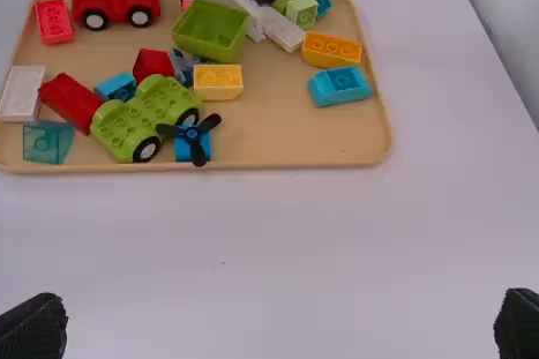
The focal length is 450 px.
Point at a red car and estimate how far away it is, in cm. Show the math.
Position in the image: (102, 4)
Opposite edges: (71, 5), (158, 0)
Size in the image = √((158 − 71)² + (5 − 0)²) = 87 px
Real size ≈ 9.2 cm
Depth = focal length × real size ÷ size in the image = 450 × 9.2 ÷ 87 = 47.6 cm
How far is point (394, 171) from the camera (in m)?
0.445
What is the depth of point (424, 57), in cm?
55.0
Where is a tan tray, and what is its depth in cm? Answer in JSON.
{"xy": [274, 128], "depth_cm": 45.5}
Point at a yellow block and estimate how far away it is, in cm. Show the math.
Position in the image: (217, 82)
Opposite edges: (194, 83), (242, 83)
Size in the image = 242 − 194 = 48 px
Real size ≈ 4.8 cm
Depth = focal length × real size ÷ size in the image = 450 × 4.8 ÷ 48 = 45.0 cm
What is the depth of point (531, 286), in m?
0.391
